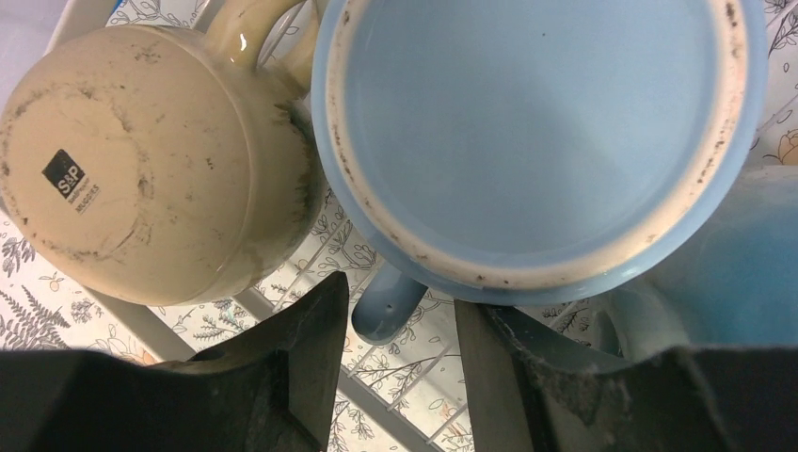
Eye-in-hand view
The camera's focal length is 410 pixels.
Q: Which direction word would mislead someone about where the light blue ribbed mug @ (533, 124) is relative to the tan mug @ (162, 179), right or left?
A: left
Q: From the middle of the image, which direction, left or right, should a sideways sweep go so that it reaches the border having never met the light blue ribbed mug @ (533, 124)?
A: left
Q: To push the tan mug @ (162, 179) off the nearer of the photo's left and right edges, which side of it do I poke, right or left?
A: right
